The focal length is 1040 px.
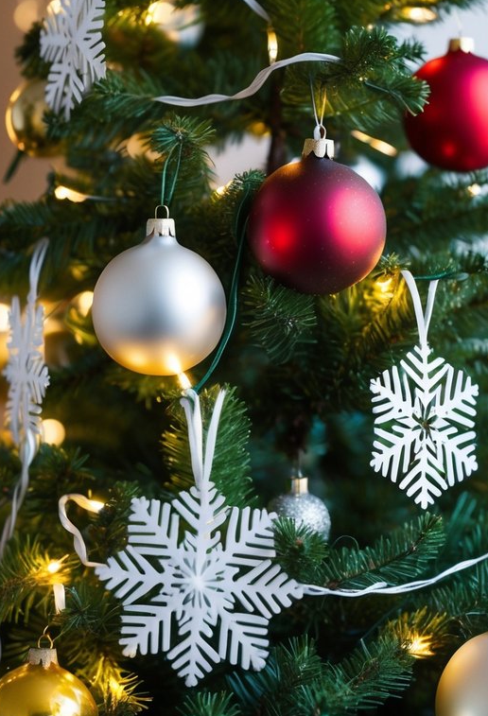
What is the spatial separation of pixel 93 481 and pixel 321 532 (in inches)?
7.0

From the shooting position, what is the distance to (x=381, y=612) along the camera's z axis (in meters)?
0.77

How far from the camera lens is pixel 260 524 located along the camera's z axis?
639 millimetres

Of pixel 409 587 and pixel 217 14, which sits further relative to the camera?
pixel 217 14

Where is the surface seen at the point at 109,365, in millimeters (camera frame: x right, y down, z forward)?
(-107, 6, 838)

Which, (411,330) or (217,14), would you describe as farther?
(217,14)

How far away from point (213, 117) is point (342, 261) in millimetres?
237

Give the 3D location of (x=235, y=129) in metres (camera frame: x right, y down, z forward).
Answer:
(-0.01, -0.19, 0.85)

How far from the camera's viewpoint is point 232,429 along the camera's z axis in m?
0.69

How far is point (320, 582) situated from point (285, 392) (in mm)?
181

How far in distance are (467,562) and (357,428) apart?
0.81ft

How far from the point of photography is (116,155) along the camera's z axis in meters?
0.87

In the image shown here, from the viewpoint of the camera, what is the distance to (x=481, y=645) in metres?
0.65

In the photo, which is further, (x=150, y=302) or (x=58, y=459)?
(x=58, y=459)

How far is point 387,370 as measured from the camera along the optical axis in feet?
2.40

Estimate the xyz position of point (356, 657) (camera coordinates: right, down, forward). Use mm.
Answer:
(71, 189, 674)

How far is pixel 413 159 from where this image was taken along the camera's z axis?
109 centimetres

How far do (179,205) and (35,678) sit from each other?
1.07ft

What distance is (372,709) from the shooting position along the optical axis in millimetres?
791

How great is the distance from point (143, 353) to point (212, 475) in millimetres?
94

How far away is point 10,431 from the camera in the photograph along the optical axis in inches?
35.4
